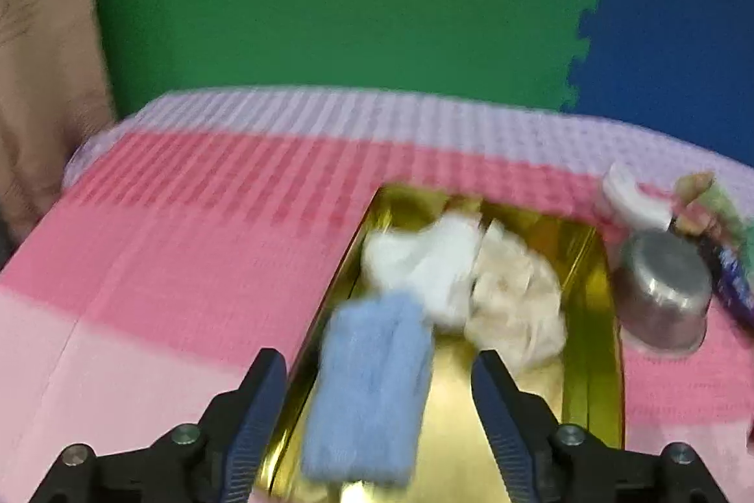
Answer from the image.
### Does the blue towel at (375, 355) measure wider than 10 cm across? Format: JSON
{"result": false}

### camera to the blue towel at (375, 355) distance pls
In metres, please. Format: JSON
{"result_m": 0.211}

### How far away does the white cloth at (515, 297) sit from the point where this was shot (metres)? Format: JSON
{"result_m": 0.240}

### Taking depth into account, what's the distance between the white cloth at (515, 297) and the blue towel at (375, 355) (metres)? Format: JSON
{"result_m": 0.097}

